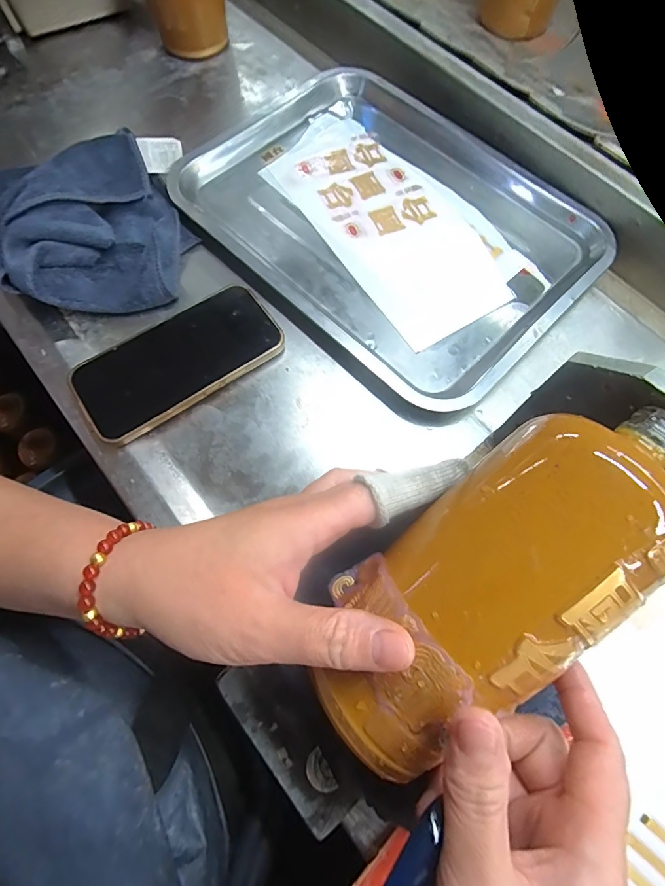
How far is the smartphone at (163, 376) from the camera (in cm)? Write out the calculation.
Opposite edges: (85, 415), (268, 314)
Actual span across the view ≈ 16.5 cm
Span in pixels = √((268 − 85)² + (415 − 314)²) = 209 px
Focal length ≈ 420 px
Distance = focal length × actual span / span in pixels = 420 × 16.5 / 209 = 33.2 cm
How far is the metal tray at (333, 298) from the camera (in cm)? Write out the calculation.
Opposite edges: (265, 109), (533, 346)
Actual span across the view ≈ 33.2 cm
Span in pixels = √((533 − 265)² + (346 − 109)²) = 358 px
Distance = focal length × actual span / span in pixels = 420 × 33.2 / 358 = 38.9 cm
